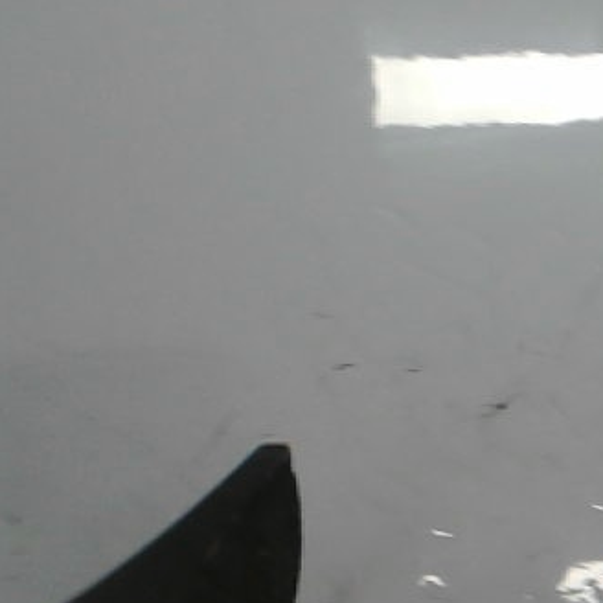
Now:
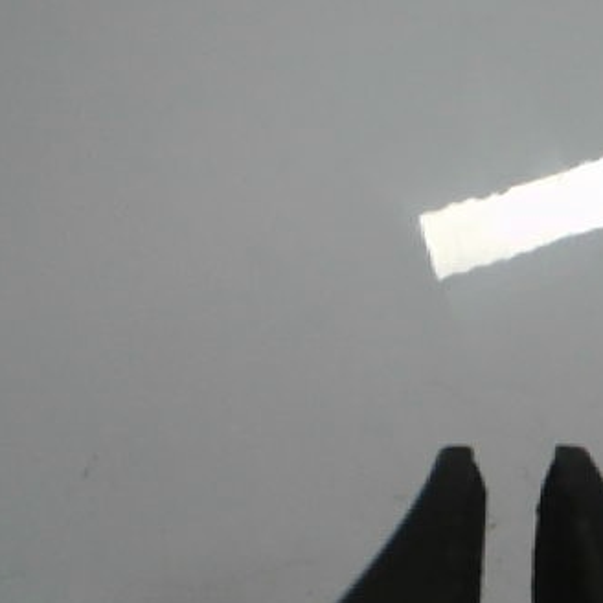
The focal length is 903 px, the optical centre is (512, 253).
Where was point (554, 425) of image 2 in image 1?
[505, 285]
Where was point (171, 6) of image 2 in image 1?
out of view
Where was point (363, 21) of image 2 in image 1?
out of view
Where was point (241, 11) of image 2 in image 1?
out of view
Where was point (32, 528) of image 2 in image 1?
out of view
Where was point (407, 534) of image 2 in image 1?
on the gripper
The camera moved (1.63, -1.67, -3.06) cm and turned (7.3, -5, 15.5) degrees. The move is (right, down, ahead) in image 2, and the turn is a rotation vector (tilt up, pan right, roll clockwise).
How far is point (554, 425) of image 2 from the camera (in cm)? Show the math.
Match in image 1: (505, 285)
Lens distortion: small
Without the rotation = (505, 285) rotated by (-7.3, 5, -15.5) degrees = (608, 390)
Disparity in x = 608 - 554 = 54 px
Pixels from centre = 608 - 512 = 96 px
Depth = (focal length · move right - pixels from centre · move ahead) / disparity = (903 · 1.63 - 96 · (-3.06)) / 54 = (1471.89 - (-293.76)) / 54 = 1765.65 / 54 = 32.7 cm
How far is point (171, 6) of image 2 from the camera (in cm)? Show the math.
Match in image 1: out of view, so can't triangulate
Depth by eye ≈ 38.6 cm
